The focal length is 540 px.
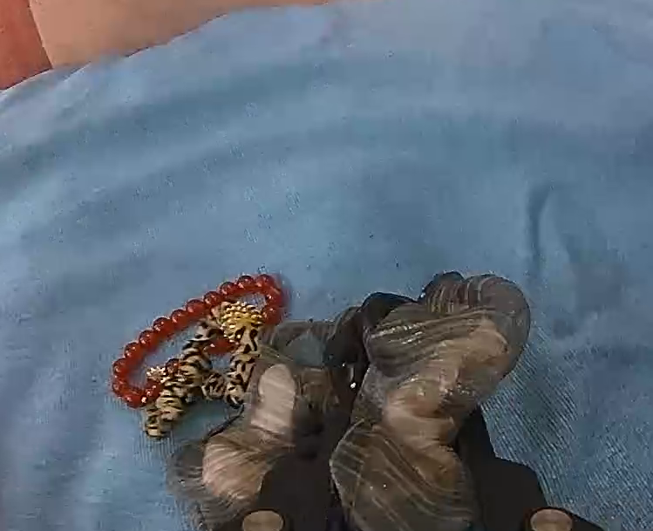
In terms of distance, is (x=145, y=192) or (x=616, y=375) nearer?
(x=616, y=375)

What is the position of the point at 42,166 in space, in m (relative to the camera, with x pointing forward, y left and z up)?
(0.297, 0.179, 0.061)

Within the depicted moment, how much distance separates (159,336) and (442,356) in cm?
13.4

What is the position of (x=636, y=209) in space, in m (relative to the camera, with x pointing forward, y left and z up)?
(0.209, -0.137, 0.026)

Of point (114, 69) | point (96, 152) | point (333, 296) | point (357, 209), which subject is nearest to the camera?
point (333, 296)

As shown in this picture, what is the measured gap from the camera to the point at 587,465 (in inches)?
5.45

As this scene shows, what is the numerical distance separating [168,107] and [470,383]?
0.278 metres

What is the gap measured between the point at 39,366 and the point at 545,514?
19.8 cm

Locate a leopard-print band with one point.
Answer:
(203, 375)

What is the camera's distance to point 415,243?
212mm

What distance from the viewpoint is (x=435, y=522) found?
8.0 cm

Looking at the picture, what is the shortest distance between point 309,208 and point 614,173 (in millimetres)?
145

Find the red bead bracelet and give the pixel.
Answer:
(188, 321)

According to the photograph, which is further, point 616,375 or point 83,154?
point 83,154

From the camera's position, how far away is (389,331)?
0.348 ft

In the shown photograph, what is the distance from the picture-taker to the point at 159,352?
197 mm

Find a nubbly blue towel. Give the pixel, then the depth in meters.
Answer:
(411, 152), 0.251 meters

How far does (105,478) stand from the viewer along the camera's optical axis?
164mm

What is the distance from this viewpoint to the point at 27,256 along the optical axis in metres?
0.240

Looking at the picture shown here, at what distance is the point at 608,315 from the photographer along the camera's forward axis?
0.175 metres
